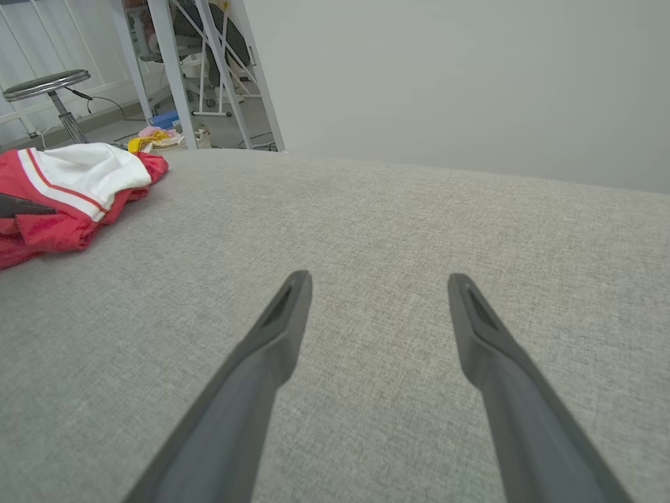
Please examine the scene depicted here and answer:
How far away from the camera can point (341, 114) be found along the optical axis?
644mm

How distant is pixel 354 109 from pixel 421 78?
5.78 inches

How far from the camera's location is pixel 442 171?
1.062 feet

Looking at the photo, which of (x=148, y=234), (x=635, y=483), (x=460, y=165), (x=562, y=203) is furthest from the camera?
(x=460, y=165)

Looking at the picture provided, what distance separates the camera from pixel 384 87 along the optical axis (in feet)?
1.833

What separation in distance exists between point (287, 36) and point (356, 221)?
1.719ft

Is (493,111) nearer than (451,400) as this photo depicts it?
No

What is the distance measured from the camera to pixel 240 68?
2.481 m

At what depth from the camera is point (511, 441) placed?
62 millimetres

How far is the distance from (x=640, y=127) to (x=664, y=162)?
0.055 meters

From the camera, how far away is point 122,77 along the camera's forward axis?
2802 mm

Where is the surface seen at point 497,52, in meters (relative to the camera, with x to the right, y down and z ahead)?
(0.215, -0.266, 0.430)

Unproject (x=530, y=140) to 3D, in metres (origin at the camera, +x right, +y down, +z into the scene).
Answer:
(0.282, -0.160, 0.467)

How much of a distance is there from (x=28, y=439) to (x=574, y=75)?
585mm

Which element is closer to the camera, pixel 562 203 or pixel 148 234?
pixel 562 203

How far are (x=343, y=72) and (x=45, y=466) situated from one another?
61.0 cm

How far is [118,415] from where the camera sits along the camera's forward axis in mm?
164

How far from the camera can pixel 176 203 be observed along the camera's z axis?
0.342 metres

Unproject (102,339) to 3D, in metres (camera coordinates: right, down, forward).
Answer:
(-0.133, 0.051, 0.207)

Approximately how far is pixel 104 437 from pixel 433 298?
16.5cm

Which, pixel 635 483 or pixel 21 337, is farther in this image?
pixel 21 337

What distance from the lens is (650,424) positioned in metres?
0.108

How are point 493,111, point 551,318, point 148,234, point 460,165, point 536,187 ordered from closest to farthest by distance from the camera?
point 551,318 → point 536,187 → point 148,234 → point 493,111 → point 460,165
